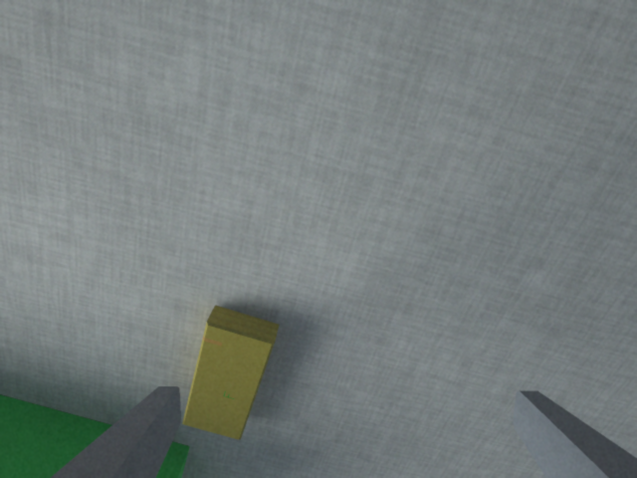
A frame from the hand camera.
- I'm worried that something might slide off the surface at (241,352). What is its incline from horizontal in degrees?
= 0
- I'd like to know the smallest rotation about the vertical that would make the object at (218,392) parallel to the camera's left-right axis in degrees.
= 72
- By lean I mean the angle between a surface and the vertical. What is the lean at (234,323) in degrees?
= 0
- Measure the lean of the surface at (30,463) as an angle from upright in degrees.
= 0
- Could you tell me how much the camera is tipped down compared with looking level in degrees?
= 63
